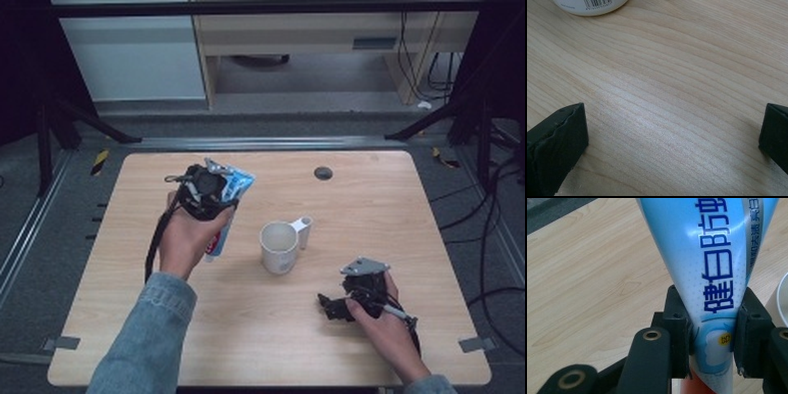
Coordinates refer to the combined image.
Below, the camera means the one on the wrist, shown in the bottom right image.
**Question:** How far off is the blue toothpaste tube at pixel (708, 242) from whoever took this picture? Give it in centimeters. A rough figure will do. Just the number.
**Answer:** 7

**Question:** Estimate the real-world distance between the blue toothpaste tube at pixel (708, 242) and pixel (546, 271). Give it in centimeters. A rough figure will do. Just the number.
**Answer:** 33

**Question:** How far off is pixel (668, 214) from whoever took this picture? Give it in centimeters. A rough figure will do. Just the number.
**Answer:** 7

